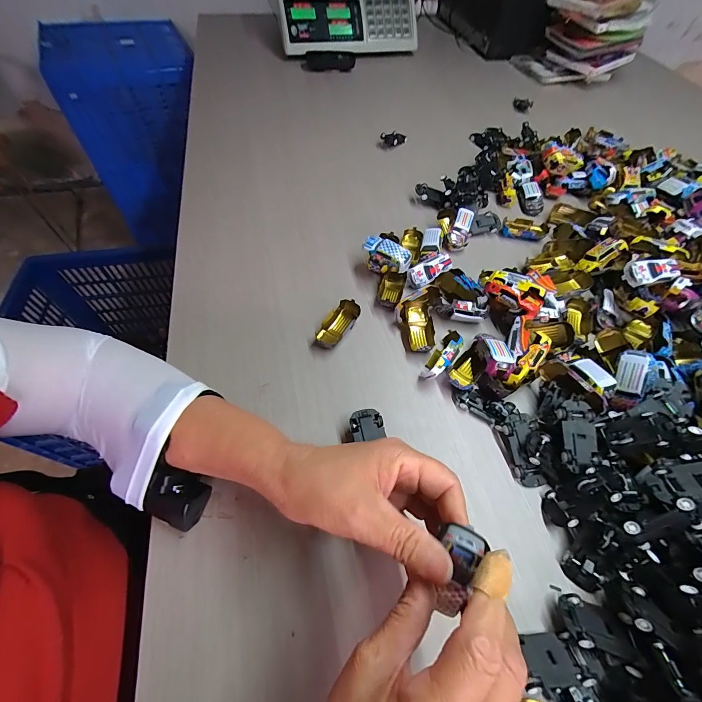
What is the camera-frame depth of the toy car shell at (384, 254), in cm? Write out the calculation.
Opposite edges: (366, 253), (411, 253)
True size across the view ≈ 5.6 cm
Size in the image = 411 − 366 = 45 px
Focal length ≈ 340 px
Depth = focal length × true size ÷ size in the image = 340 × 5.6 ÷ 45 = 42.3 cm
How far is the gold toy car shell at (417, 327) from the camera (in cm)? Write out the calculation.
Opposite edges: (412, 301), (423, 352)
True size across the view ≈ 6.1 cm
Size in the image = √((423 − 412)² + (352 − 301)²) = 52 px
Depth = focal length × true size ÷ size in the image = 340 × 6.1 ÷ 52 = 39.9 cm
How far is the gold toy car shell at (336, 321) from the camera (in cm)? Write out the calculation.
Opposite edges: (355, 302), (315, 346)
True size across the view ≈ 6.9 cm
Size in the image = √((355 − 315)² + (346 − 302)²) = 59 px
Depth = focal length × true size ÷ size in the image = 340 × 6.9 ÷ 59 = 39.8 cm
